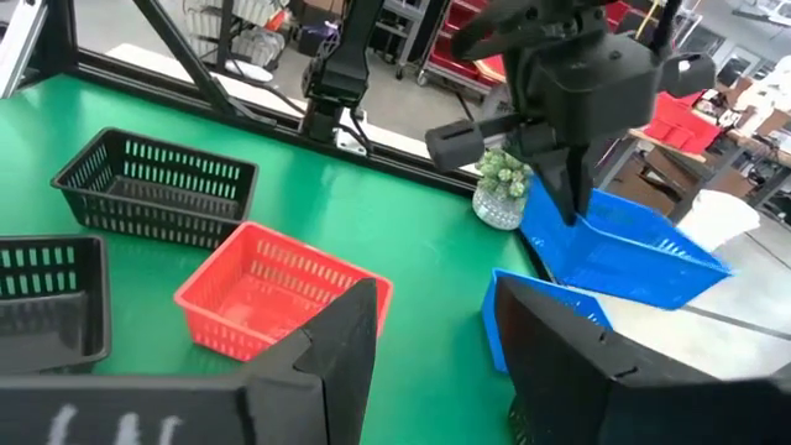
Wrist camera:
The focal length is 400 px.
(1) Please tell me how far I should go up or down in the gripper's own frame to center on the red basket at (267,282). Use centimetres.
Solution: Move the gripper 13.2cm down.
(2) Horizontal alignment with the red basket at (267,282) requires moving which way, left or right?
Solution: Left for the red basket at (267,282).
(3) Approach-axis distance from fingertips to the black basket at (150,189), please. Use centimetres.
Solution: About 31.8cm, forward only.
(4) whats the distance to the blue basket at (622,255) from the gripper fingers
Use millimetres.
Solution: About 252mm.
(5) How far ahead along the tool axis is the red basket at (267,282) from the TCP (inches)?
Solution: 9.8in.
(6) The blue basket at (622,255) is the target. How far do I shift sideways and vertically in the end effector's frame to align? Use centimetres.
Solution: Shift 16.0cm right and 7.1cm down.
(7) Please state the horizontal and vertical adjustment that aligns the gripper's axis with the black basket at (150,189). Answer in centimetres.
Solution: Move the gripper 27.5cm left and 5.8cm down.
